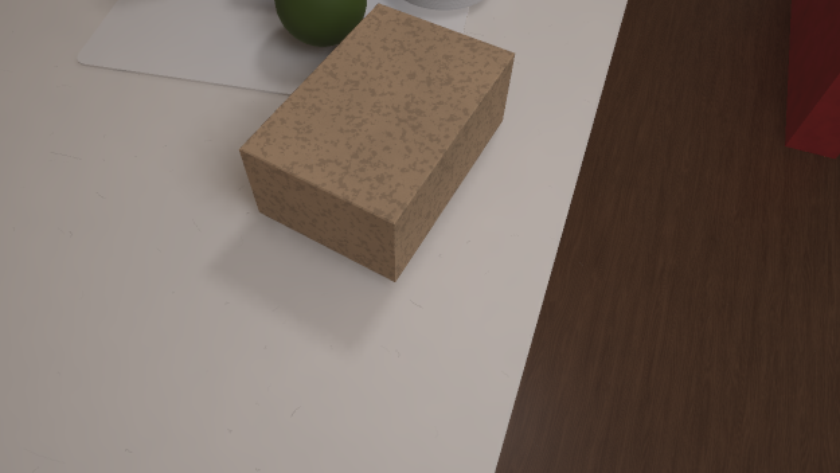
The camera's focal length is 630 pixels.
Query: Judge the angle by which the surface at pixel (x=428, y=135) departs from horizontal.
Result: 0 degrees.
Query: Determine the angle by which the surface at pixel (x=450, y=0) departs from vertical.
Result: 0 degrees.
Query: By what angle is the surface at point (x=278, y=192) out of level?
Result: 90 degrees.
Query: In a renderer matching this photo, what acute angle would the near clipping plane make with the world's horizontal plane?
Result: 33 degrees.
